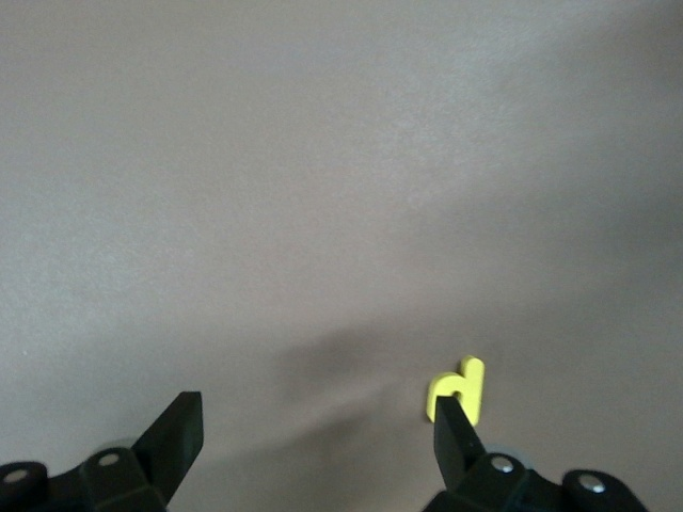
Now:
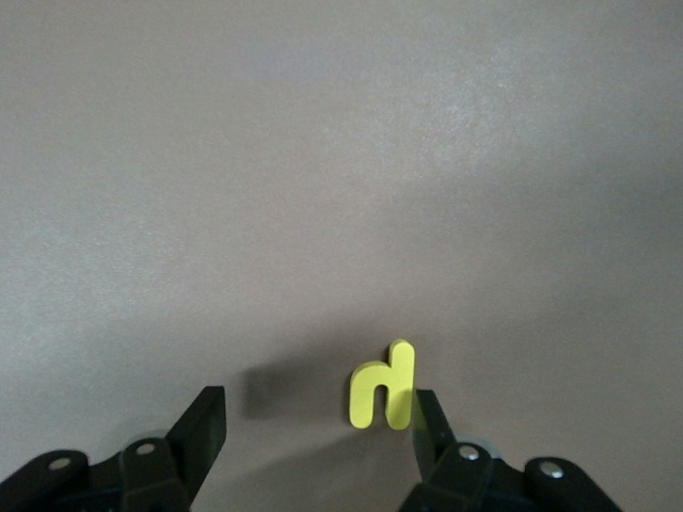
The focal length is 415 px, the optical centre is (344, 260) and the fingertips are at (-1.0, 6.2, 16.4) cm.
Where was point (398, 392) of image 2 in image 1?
[470, 397]
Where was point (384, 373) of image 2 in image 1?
[459, 382]
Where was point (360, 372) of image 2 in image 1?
[441, 381]
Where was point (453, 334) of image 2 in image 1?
[512, 352]
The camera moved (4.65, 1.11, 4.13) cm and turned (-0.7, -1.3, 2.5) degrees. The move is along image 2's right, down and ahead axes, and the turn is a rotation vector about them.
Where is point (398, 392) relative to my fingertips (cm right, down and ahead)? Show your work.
In image 1: (470, 397)
Lens distortion: small
Without the rotation = (470, 397) rotated by (0.7, 1.3, -2.5) degrees = (486, 387)
Disparity in x = 486 - 398 = 88 px
Pixels from centre = 486 - 344 = 142 px
Depth = (focal length * move right - pixels from centre * move ahead) / disparity = (415 * 4.65 - 142 * 4.13) / 88 = (1929.75 - 586.46) / 88 = 1343.29 / 88 = 15.3 cm
Right of the camera = (x - centre x) * depth / focal length = (398 - 344) * 15.3 / 415 = 2.0 cm
Down from the camera = (y - centre y) * depth / focal length = (392 - 260) * 15.3 / 415 = 4.9 cm
Offset = (right, down, depth) - fingertips = (2.0, 4.9, 15.3) - (-1.0, 6.2, 16.4) = (3.0, -1.3, -1.1) cm
If I closed now, would that point be between the fingertips? maybe
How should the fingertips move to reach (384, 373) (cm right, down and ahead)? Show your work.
In image 1: (459, 382)
Lens distortion: small
Without the rotation = (459, 382) rotated by (0.7, 1.3, -2.5) degrees = (474, 372)
Disparity in x = 474 - 384 = 90 px
Pixels from centre = 474 - 344 = 130 px
Depth = (focal length * move right - pixels from centre * move ahead) / disparity = (415 * 4.65 - 130 * 4.13) / 90 = (1929.75 - 536.9) / 90 = 1392.85 / 90 = 15.5 cm
Right of the camera = (x - centre x) * depth / focal length = (384 - 344) * 15.5 / 415 = 1.5 cm
Down from the camera = (y - centre y) * depth / focal length = (373 - 260) * 15.5 / 415 = 4.2 cm
Offset = (right, down, depth) - fingertips = (1.5, 4.2, 15.5) - (-1.0, 6.2, 16.4) = (2.5, -2.0, -0.9) cm
If I closed now, would that point be between the fingertips? no
